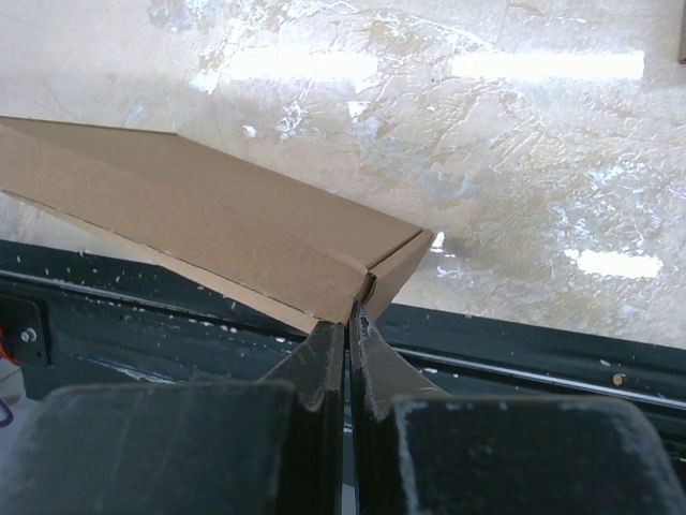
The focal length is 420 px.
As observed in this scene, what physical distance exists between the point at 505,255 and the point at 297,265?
0.151 metres

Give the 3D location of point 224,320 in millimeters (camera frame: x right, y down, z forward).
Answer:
(-103, 46, 341)

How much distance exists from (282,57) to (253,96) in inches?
1.26

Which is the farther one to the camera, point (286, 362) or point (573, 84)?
point (573, 84)

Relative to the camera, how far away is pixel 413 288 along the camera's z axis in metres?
0.278

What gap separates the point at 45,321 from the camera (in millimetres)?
402

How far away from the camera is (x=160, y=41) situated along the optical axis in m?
0.294

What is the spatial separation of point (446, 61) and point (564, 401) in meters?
0.243

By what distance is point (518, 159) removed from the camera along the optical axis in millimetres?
238

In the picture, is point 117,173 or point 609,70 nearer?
point 117,173

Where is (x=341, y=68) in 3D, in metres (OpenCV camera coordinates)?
(-0.006, -0.120, 0.258)

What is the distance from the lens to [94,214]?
0.172 meters

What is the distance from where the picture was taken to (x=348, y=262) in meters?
0.150

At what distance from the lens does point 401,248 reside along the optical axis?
0.201 m

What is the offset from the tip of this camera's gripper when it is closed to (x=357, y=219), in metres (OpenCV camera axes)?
(0.005, -0.042, 0.076)

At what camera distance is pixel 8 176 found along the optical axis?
18.3 centimetres

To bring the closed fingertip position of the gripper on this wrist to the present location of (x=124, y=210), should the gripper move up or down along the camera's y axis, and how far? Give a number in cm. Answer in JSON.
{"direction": "up", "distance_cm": 3.9}

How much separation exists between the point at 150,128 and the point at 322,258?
0.781 feet

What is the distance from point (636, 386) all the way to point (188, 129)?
0.342 m

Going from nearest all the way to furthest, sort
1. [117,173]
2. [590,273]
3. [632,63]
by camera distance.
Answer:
[117,173]
[632,63]
[590,273]

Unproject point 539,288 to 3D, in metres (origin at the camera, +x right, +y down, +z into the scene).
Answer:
(0.113, 0.014, 0.252)

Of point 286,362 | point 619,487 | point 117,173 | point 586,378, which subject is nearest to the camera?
point 619,487

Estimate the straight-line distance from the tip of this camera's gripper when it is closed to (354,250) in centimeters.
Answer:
2.9

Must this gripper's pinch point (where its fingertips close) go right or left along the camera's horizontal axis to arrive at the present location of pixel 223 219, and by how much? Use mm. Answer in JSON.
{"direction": "left", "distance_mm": 48}

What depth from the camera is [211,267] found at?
0.520ft

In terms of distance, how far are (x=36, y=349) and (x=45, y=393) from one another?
0.168 feet
